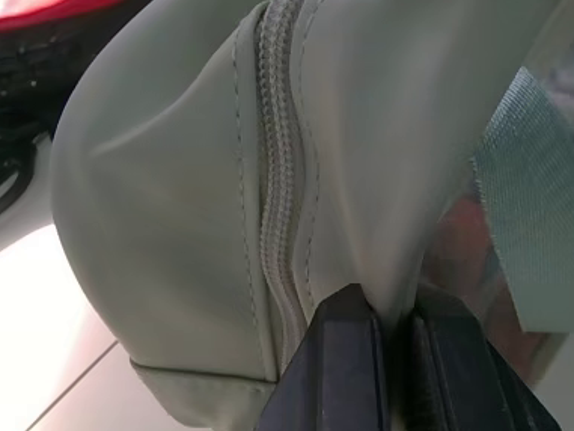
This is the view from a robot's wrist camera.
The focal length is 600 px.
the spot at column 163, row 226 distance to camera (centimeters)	11.6
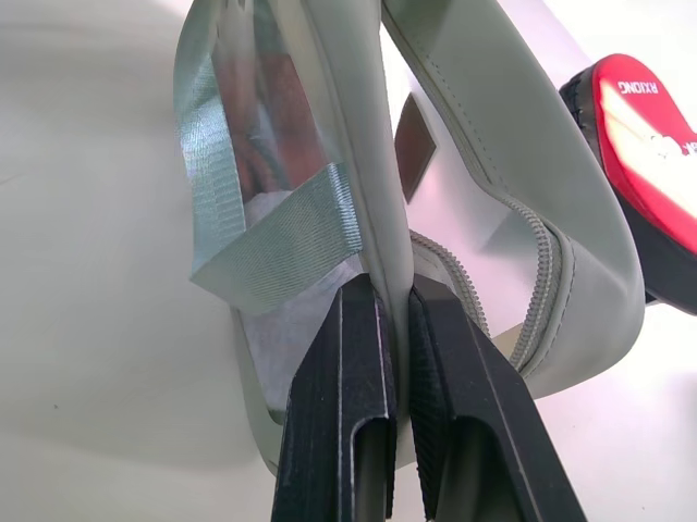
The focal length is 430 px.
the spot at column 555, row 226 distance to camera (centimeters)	11.1
